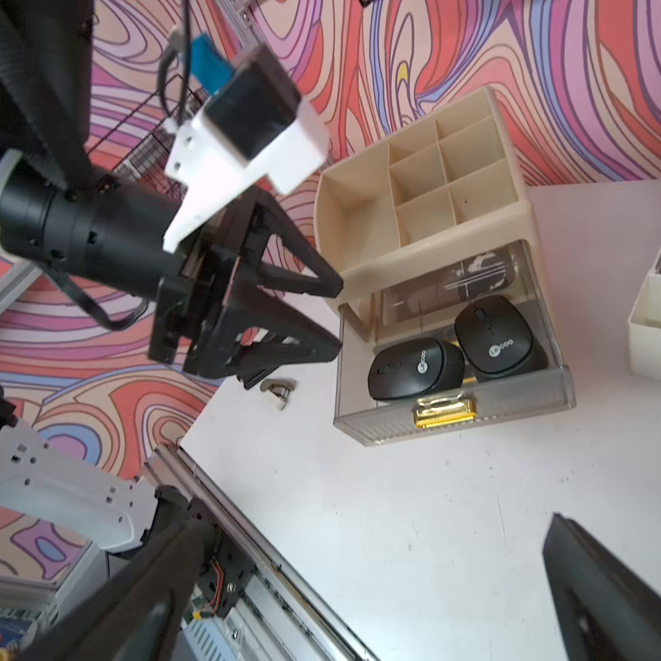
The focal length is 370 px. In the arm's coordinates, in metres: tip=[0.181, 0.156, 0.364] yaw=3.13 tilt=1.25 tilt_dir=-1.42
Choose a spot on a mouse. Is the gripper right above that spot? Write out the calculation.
Mouse: pixel (499, 345)
Where the gripper would land: (552, 655)
Offset right in the image: about 0.032 m (measured in the arm's xy plane; from this camera angle, the point appears left of the landing spot)
Offset up in the image: about 0.180 m
Image right, in the arm's axes = (cos(yaw), sin(yaw)) = (cos(3.13), sin(3.13)) = (-1.000, 0.012)
Image up, in the arm's axes = (-sin(yaw), cos(yaw)) = (-0.012, -1.000)
Move = offset right * image right + offset up * image up = 0.032 * (-1.000, 0.012) + 0.180 * (-0.012, -1.000) = (-0.034, -0.180) m
Target = tip + move = (0.181, 0.156) + (-0.034, -0.180) = (0.147, -0.024) m
Length of the move = sqrt((-0.034)^2 + (-0.180)^2) = 0.183 m
Lined up (within 0.02 m)? 0.183 >= 0.02, so no
